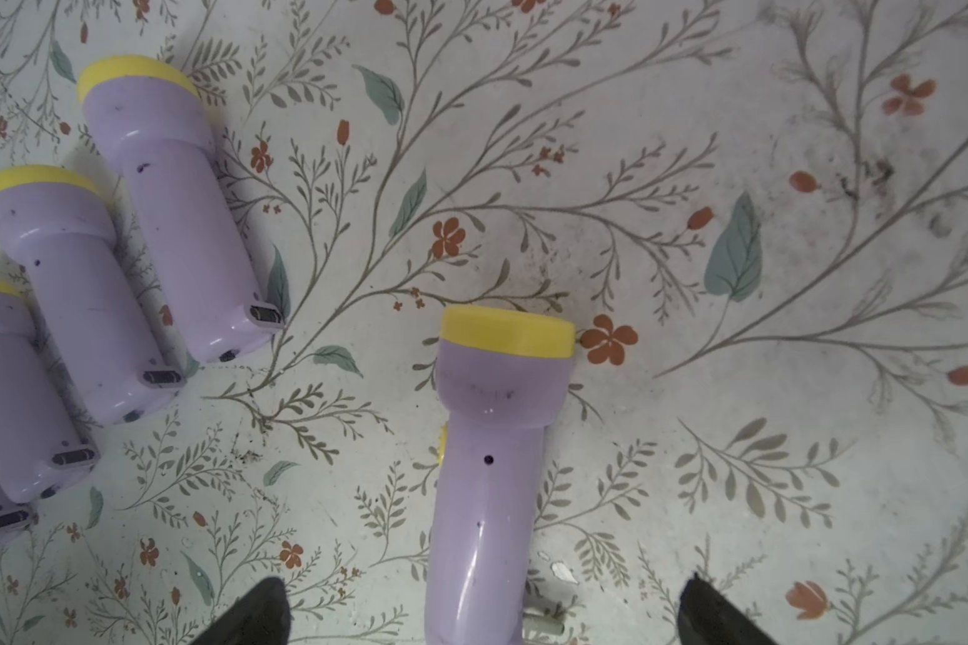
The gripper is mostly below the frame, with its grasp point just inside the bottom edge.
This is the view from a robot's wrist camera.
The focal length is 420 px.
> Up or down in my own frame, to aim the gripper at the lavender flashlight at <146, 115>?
Go up.
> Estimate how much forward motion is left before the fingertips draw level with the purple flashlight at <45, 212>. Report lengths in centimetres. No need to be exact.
Around 15 cm forward.
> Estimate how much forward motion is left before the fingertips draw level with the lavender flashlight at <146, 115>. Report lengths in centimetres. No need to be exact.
Around 14 cm forward.
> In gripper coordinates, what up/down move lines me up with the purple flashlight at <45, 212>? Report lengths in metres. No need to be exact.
It's 0.06 m up.
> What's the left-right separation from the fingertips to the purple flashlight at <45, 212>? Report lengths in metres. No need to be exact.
Best guess: 0.21 m to the left.
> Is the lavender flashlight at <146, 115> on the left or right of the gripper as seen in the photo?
left
